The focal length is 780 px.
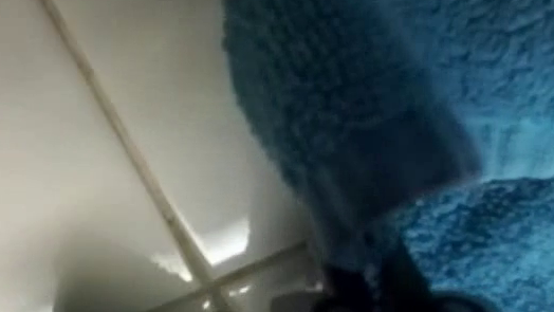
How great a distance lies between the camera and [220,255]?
7.77 inches

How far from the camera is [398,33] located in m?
0.159

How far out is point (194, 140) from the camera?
18.2 centimetres

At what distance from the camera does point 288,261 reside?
202 millimetres

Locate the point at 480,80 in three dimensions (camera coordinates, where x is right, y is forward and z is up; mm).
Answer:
(43, 171, 16)

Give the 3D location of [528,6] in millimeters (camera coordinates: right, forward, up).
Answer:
(52, 167, 31)

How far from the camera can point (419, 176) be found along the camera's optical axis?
14.8cm

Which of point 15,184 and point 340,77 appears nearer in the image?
point 340,77

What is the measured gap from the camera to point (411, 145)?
5.87 inches

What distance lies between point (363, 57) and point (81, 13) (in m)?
0.061

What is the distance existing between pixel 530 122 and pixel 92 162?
99 mm

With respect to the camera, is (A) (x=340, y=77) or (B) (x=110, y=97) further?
(B) (x=110, y=97)

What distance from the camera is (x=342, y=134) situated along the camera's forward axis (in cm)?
15.0

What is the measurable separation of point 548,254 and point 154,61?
10.8 centimetres

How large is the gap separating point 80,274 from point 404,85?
9.5cm

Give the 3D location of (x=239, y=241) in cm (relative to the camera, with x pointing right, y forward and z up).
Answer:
(-1.0, 19.7, -2.2)

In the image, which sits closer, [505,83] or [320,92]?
[320,92]

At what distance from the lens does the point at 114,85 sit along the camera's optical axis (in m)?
0.173

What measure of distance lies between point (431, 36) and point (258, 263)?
0.073 m

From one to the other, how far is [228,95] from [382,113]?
0.043 m

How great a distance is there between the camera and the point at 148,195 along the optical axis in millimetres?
186
